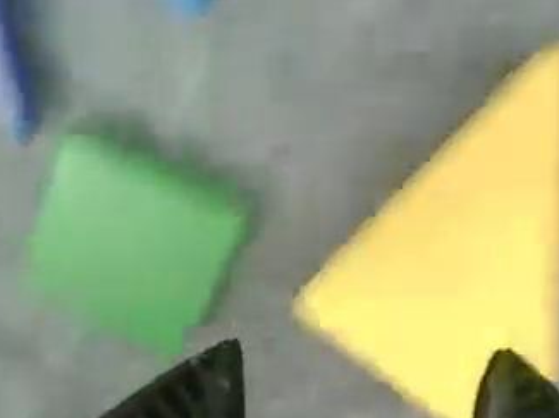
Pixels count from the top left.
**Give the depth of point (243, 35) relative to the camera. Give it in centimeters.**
13.7 centimeters

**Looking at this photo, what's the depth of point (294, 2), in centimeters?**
13.5 centimeters

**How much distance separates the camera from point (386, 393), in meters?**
0.165 meters

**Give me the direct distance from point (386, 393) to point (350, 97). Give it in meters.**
0.066 meters

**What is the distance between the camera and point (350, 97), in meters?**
0.140 meters

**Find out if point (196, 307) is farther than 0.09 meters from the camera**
yes

